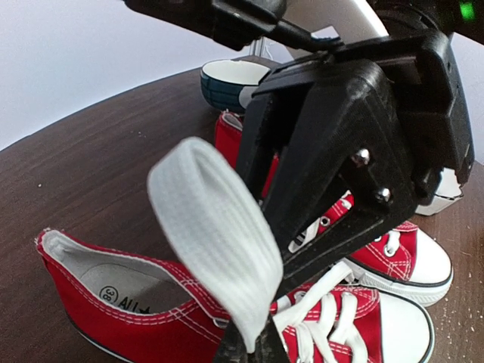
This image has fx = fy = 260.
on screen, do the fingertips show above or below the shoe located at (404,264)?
below
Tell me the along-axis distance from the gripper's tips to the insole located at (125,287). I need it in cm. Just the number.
4.1
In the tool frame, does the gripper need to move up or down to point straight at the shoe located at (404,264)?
down
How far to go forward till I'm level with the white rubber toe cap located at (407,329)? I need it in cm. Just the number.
1.3
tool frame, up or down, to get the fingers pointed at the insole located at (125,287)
down
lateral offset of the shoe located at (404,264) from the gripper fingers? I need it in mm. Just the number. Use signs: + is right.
114
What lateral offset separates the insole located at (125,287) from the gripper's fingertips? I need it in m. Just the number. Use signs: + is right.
-0.082
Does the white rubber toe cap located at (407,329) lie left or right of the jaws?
right
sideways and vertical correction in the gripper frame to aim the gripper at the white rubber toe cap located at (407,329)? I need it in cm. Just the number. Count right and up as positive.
9.8, -4.3
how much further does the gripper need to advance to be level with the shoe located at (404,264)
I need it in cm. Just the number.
6.1
